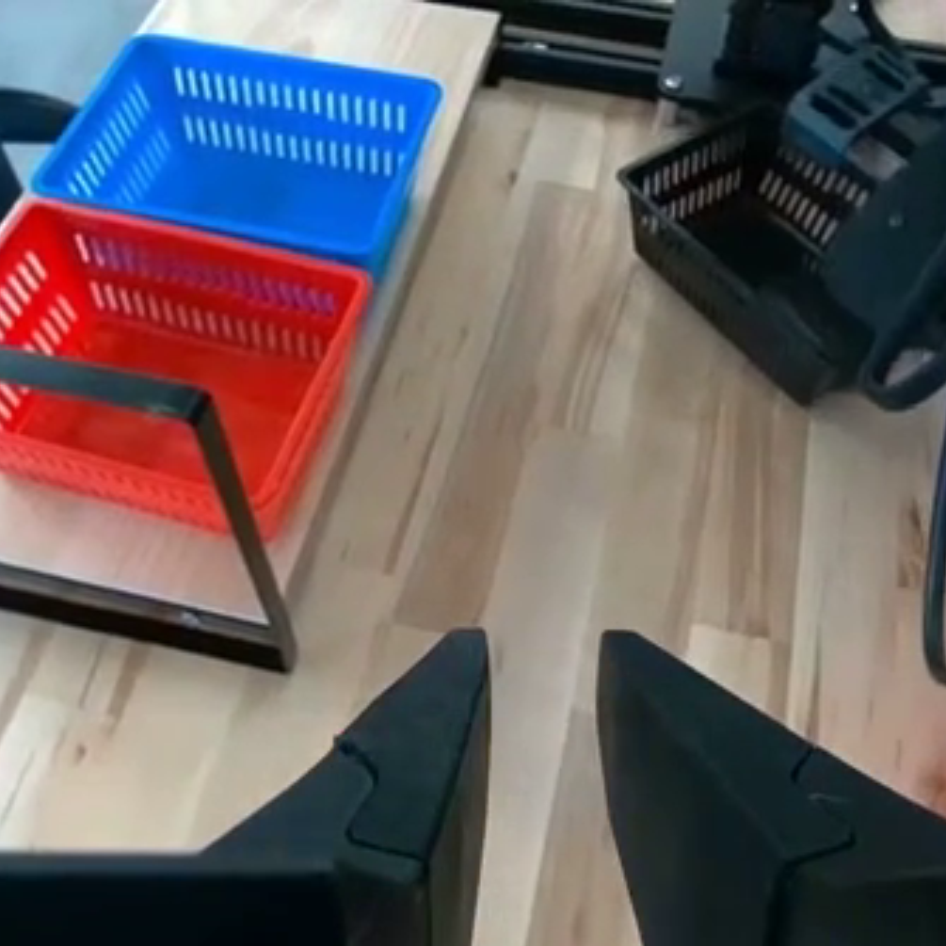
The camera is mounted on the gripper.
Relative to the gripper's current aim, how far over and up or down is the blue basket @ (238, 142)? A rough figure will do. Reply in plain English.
Along its own axes, the gripper should go toward the blue basket @ (238, 142) by 134 mm to the left and 77 mm up.
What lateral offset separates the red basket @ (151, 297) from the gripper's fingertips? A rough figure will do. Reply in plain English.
Compared with the fingertips, the red basket @ (151, 297) sits off to the side by 155 mm to the left.
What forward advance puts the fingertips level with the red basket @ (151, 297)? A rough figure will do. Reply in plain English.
Depth-wise, along the approach, the red basket @ (151, 297) lies in front of the fingers by 316 mm.
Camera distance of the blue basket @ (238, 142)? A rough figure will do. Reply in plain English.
Relative to the camera, the blue basket @ (238, 142) sits at a depth of 471 mm.
